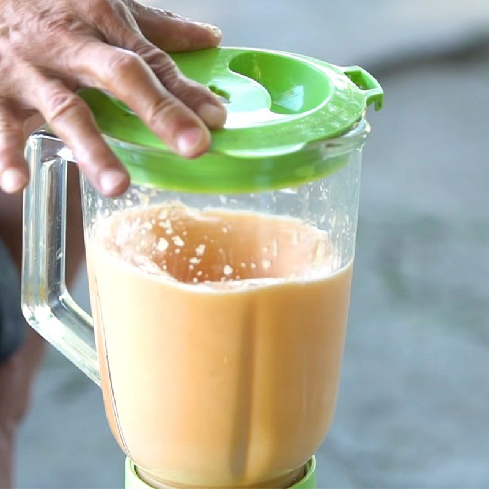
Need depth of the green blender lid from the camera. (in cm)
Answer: 65.2 cm
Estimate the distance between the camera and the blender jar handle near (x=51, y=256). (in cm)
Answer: 73.0 cm
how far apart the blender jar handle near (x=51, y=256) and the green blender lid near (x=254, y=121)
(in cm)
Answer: 14.5 cm
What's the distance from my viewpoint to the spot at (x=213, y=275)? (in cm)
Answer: 68.9 cm
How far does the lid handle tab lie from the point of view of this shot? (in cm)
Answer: 72.2 cm
